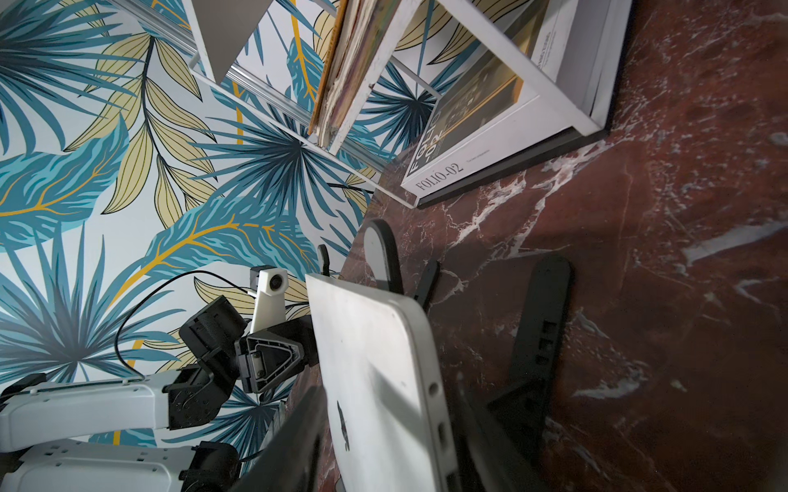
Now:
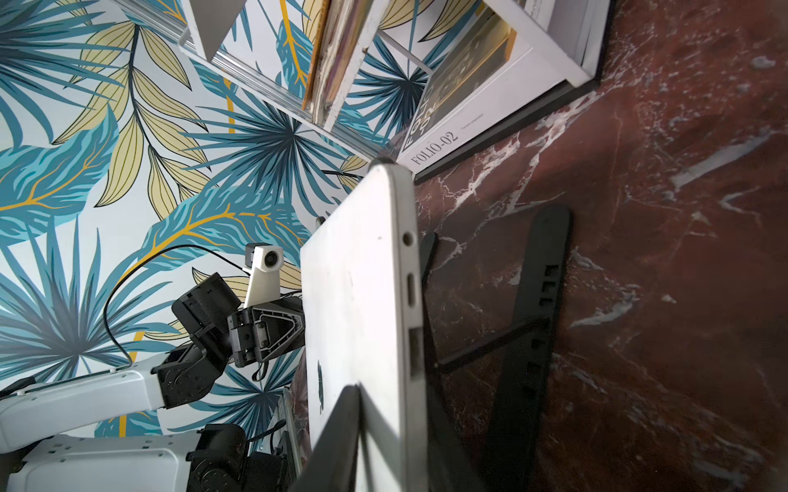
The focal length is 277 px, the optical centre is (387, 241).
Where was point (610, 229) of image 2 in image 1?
[617, 295]
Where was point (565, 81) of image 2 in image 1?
[573, 128]
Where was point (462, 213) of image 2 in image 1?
[465, 248]
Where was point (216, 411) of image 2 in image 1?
[212, 423]
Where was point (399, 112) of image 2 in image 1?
[406, 129]
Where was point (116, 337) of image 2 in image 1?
[117, 345]
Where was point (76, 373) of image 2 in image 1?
[74, 379]
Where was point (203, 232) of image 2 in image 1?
[207, 241]
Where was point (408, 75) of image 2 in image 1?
[416, 96]
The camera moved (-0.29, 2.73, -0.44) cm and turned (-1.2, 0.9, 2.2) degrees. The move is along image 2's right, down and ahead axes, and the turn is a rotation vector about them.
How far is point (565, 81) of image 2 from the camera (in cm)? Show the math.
In image 1: (573, 128)
Lens distortion: small, but non-square pixels can throw off triangulation
Depth ≈ 23.5 cm
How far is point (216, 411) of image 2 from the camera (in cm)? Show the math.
In image 1: (212, 423)
Lens distortion: small, but non-square pixels can throw off triangulation
Depth ≈ 71.4 cm
